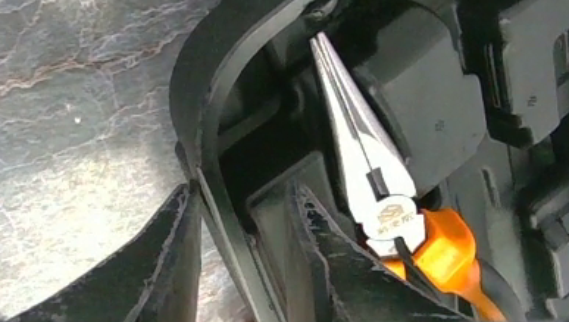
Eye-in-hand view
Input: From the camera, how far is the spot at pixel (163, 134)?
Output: Approximately 16.3cm.
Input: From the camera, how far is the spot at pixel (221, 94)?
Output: Approximately 13.2cm.
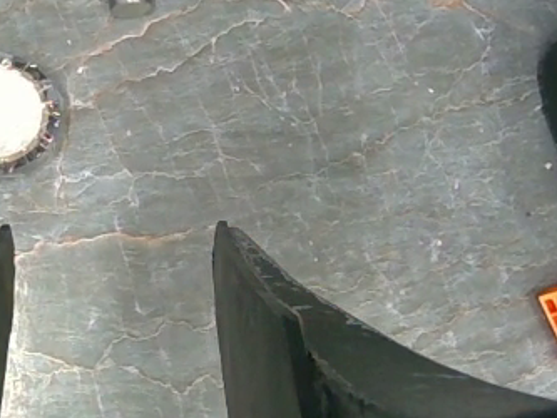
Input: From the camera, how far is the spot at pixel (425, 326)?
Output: Approximately 34.3cm.
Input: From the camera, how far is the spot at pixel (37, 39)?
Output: Approximately 31.7cm.
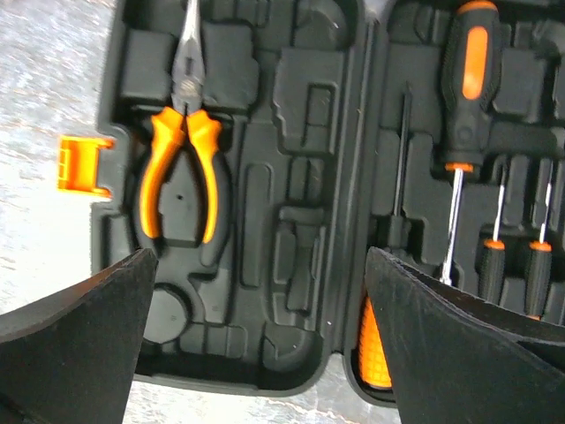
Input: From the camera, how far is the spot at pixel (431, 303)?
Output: Approximately 9.4cm.
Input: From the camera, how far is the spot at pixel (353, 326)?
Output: Approximately 23.0cm.
